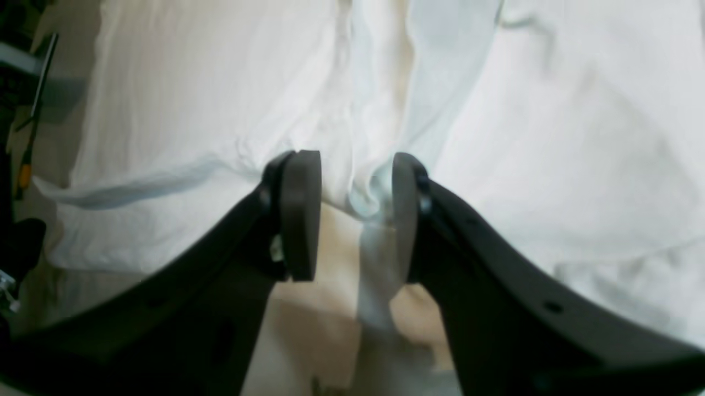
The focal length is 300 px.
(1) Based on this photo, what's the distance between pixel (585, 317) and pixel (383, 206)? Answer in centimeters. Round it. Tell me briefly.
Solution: The distance of pixel (585, 317) from pixel (383, 206) is about 13cm.
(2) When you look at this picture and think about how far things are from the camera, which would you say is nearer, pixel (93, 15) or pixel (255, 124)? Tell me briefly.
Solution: Looking at pixel (93, 15) and pixel (255, 124), the camera sits closer to pixel (255, 124).
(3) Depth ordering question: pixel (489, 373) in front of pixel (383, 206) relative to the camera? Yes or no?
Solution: Yes
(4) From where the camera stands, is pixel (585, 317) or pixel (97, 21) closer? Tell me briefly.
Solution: Comparing how far pixel (585, 317) and pixel (97, 21) are from the camera, the nearer is pixel (585, 317).
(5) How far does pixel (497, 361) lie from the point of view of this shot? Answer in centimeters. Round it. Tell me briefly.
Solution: Along the camera's viewing axis, pixel (497, 361) is 6cm out.
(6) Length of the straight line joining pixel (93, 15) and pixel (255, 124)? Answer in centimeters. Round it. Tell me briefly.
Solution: The real-world distance between pixel (93, 15) and pixel (255, 124) is approximately 54cm.
